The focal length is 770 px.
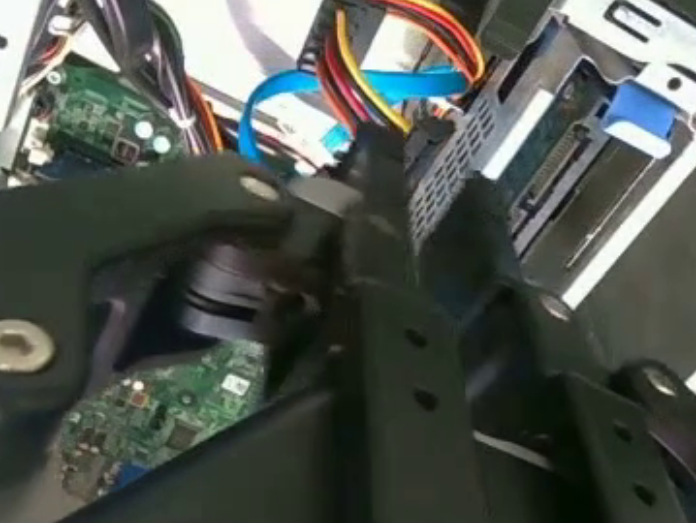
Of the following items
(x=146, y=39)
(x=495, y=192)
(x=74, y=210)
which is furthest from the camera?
(x=146, y=39)

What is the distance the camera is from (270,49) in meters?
0.341

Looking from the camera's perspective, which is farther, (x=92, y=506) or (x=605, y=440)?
(x=605, y=440)

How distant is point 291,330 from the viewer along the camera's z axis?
0.110 metres

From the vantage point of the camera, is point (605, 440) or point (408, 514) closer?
point (408, 514)

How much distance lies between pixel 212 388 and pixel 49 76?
18.8 cm

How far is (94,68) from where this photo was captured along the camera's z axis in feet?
1.117

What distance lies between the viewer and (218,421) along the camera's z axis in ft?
1.463

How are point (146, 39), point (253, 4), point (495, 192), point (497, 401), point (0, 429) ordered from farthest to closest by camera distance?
point (253, 4)
point (146, 39)
point (495, 192)
point (497, 401)
point (0, 429)

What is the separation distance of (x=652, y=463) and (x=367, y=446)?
0.125 feet

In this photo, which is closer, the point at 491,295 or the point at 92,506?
the point at 92,506

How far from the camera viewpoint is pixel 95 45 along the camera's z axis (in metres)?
0.333

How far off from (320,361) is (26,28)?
0.412ft

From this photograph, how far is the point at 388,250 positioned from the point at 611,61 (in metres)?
0.104

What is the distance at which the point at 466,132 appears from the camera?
0.240m

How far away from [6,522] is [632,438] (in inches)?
2.69

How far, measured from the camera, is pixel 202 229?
9.7 cm

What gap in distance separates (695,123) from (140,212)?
147 mm

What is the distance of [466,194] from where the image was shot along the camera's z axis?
0.490 ft

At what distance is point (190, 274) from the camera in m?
0.103

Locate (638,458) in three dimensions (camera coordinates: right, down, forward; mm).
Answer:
(34, 23, 89)

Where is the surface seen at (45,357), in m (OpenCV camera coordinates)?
(-0.026, 0.008, 0.068)

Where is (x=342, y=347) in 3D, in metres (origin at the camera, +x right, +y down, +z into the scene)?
(-0.001, 0.010, 0.089)
